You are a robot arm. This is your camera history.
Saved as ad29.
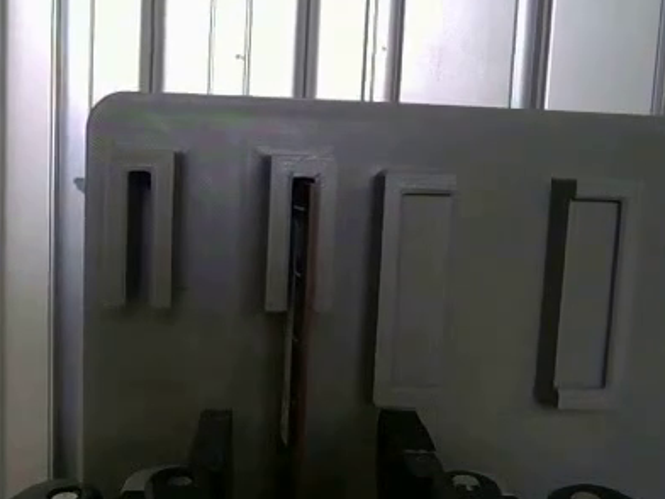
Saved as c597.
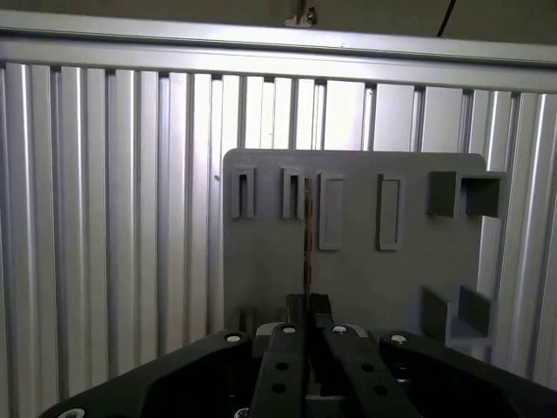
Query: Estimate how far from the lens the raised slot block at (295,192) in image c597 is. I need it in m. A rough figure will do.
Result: 0.26 m.
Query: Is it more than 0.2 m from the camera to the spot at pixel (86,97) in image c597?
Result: Yes.
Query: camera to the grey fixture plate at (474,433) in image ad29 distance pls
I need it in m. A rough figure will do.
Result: 0.18 m.
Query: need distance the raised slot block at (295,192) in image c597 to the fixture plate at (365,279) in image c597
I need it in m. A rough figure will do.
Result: 0.09 m.
